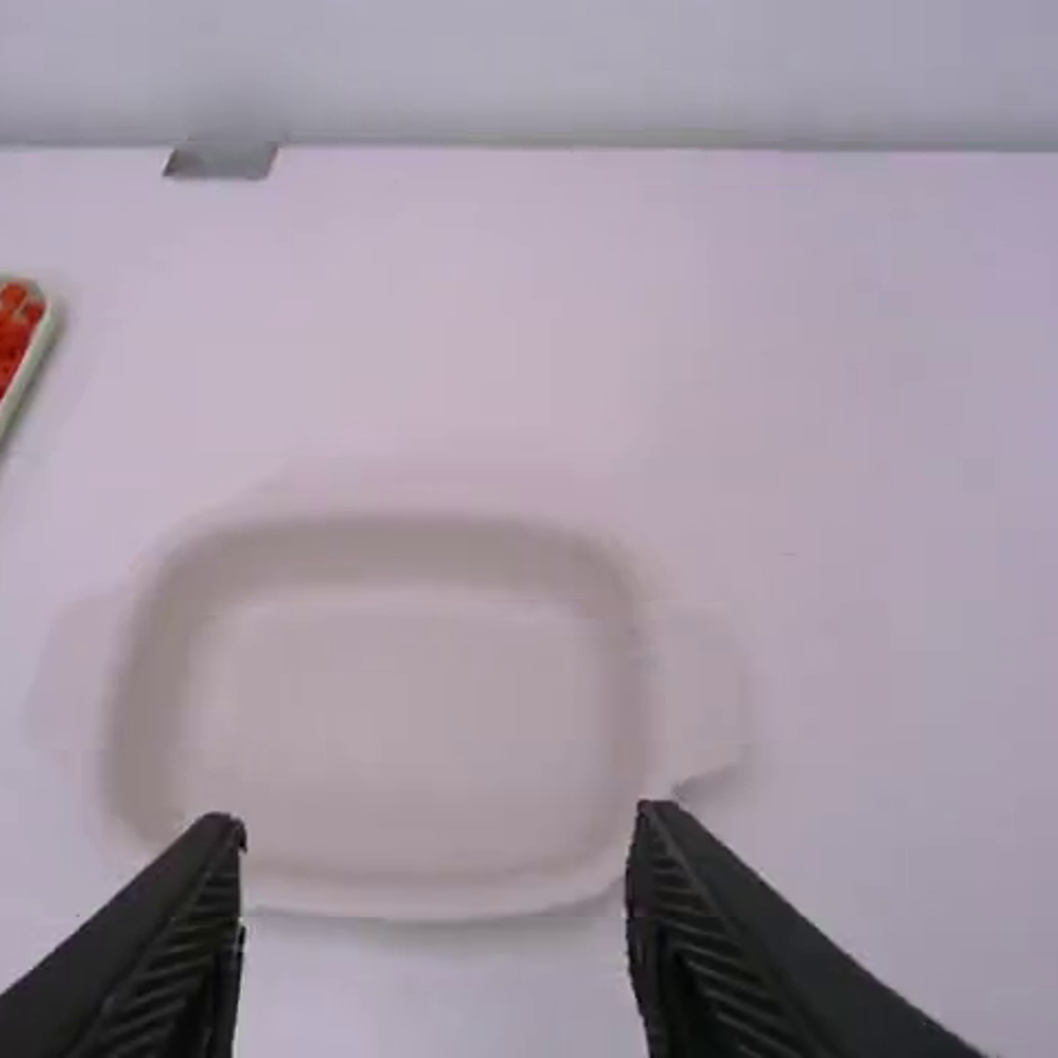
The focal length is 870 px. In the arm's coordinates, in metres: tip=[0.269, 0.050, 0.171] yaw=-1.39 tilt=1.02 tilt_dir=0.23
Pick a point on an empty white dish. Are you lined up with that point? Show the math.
Empty white dish: at (400, 706)
Where the gripper would land if lowered vertically: (497, 1000)
Error right in the image ~ -0.033 m
Error up in the image ~ 0.098 m
Image right, in the arm's axes = (cos(yaw), sin(yaw)) = (cos(-1.39), sin(-1.39)) = (0.180, -0.984)
Image up, in the arm's axes = (-sin(yaw), cos(yaw)) = (0.984, 0.180)
Move = error right * image right + error up * image up = -0.033 * (0.180, -0.984) + 0.098 * (0.984, 0.180) = (0.090, 0.050) m
Goal = tip + move = (0.269, 0.050) + (0.090, 0.050) = (0.359, 0.100) m
Distance to move = sqrt(0.090**2 + 0.050**2) = 0.103 m
Lined up (within 0.02 m)? 0.103 >= 0.02, so no
